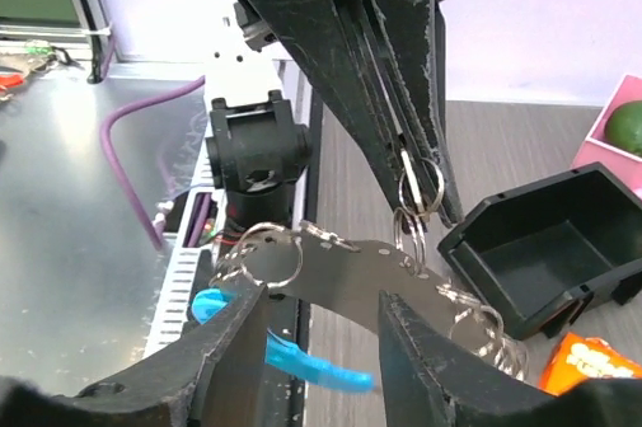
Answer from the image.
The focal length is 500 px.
camera depth of the orange packet = 414 millimeters
left or right from the fingertips to the black bin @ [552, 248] = right
lateral move to align with the orange packet = 212 millimeters to the right
gripper approach offset of the black bin = 246 millimeters
